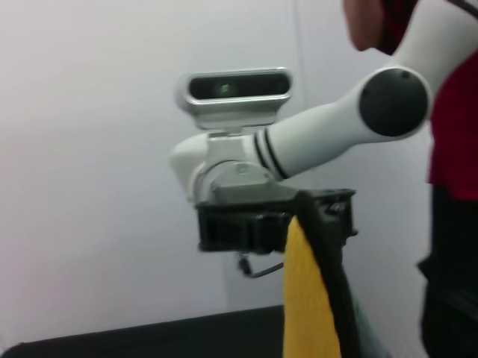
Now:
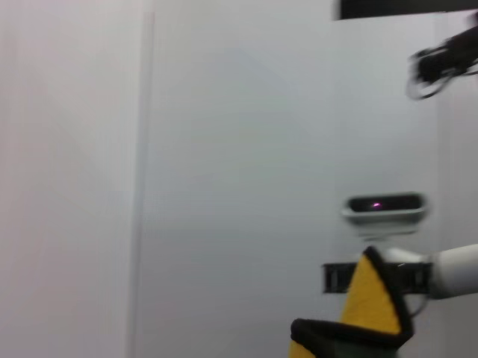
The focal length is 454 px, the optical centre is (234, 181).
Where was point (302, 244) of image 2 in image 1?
[159, 137]
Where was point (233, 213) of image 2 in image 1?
[71, 111]
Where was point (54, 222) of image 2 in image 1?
out of view
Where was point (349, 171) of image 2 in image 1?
[202, 47]
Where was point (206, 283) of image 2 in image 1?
[52, 197]
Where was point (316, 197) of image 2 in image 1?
[168, 82]
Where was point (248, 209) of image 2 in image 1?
[89, 105]
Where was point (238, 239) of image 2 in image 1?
[83, 141]
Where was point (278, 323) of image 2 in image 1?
[143, 226]
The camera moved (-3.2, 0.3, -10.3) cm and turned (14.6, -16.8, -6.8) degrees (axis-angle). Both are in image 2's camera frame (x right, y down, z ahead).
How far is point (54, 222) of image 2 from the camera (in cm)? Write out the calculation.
Match in image 1: out of view, so can't triangulate
Estimated depth ~ 64.6 cm
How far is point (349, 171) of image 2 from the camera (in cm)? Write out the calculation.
Match in image 1: (202, 47)
Lens distortion: small
Without the rotation = (202, 47) rotated by (-14.6, 16.8, 6.8) degrees = (345, 170)
Shift in x = 345 - 349 = -4 px, too small to triangulate
Estimated depth ~ 93.5 cm
